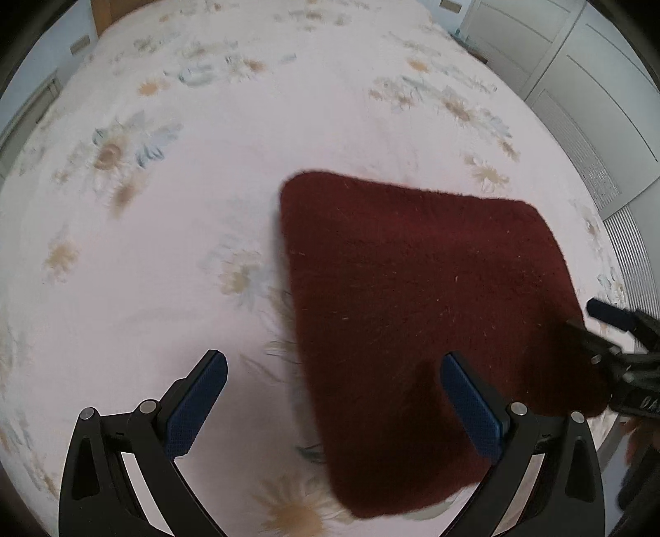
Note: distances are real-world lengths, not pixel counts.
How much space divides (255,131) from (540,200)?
43.0 cm

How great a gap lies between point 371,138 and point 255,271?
0.21 metres

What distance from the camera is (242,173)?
0.755 feet

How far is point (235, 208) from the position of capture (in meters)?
0.22

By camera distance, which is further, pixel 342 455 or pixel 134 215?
pixel 134 215

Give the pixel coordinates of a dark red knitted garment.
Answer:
(420, 289)

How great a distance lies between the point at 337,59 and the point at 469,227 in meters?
0.42

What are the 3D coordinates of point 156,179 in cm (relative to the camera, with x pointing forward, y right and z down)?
(21.7, -19.5, -10.8)

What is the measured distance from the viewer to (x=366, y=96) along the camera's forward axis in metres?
0.30

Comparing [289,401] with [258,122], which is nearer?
[289,401]

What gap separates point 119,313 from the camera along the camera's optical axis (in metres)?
0.17

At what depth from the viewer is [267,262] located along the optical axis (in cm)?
20.6

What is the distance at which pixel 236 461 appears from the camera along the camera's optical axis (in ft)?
0.50

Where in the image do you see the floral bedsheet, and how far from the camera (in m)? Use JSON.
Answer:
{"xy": [144, 256], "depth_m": 0.192}

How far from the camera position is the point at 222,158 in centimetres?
23.5

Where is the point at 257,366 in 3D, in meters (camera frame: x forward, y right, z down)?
(0.181, -0.057, 0.067)

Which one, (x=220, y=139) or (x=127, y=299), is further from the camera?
(x=220, y=139)

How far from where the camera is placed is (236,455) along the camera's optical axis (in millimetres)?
155

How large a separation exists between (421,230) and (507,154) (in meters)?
0.32
